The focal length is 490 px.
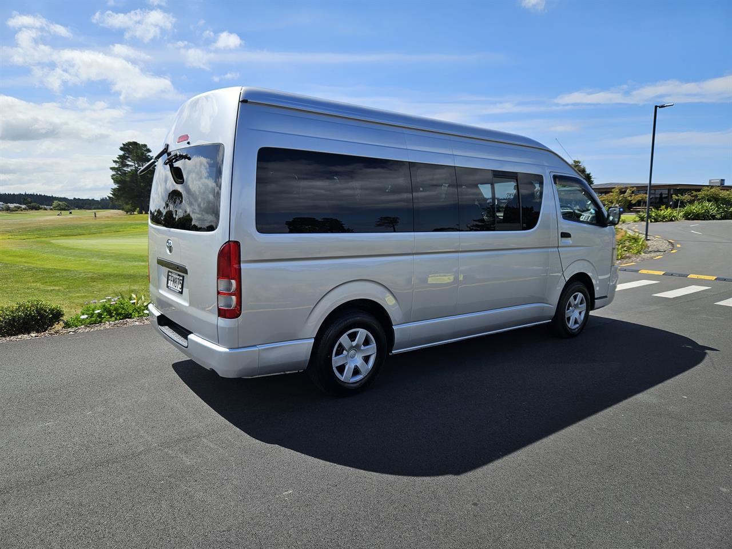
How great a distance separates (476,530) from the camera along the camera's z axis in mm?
2605

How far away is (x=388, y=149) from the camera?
443cm

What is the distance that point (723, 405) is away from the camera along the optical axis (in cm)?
436

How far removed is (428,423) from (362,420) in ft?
1.74

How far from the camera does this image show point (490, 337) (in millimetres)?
6574

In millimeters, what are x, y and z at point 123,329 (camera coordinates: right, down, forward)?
(-3341, 761, 6793)

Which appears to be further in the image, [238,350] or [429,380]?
[429,380]

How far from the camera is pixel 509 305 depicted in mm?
5574

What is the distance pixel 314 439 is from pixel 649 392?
127 inches

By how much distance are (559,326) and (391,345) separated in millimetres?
2779

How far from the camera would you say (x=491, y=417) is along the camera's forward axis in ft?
13.3

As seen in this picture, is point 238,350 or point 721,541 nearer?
point 721,541

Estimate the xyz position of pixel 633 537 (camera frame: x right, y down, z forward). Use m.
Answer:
(1.39, 1.37, 2.56)

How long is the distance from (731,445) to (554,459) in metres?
1.40

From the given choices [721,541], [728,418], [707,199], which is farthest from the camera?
[707,199]

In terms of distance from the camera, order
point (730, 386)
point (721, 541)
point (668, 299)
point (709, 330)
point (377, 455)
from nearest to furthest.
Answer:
point (721, 541), point (377, 455), point (730, 386), point (709, 330), point (668, 299)

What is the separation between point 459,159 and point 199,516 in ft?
12.7

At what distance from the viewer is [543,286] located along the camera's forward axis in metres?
5.90

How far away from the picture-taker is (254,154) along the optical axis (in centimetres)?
367

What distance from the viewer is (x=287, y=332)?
3.89 metres

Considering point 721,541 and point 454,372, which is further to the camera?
point 454,372

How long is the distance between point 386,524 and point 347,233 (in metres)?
2.25

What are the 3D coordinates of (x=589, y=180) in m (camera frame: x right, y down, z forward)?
(25.32, -10.58, 55.69)
